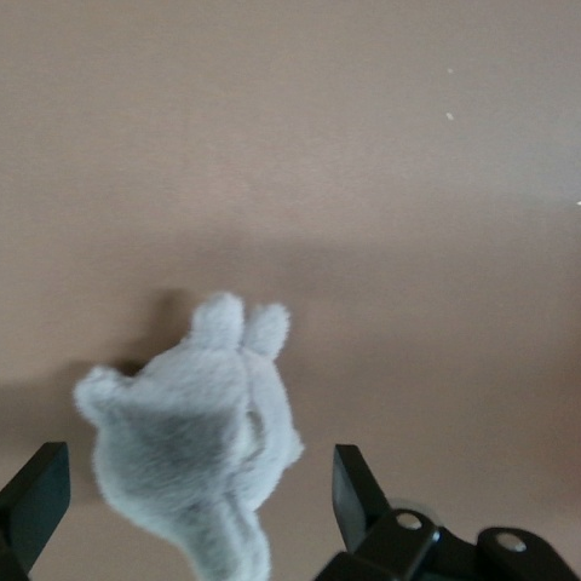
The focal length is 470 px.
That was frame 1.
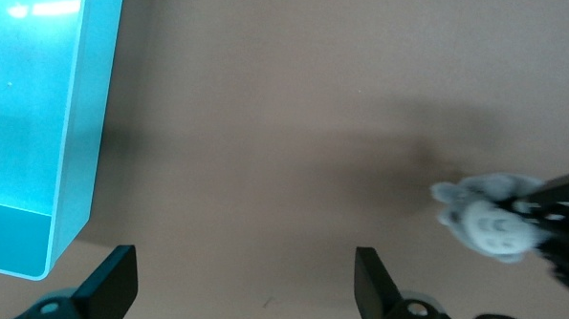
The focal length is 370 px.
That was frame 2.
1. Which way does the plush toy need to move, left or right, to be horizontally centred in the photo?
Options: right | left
left
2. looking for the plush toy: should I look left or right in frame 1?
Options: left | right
left
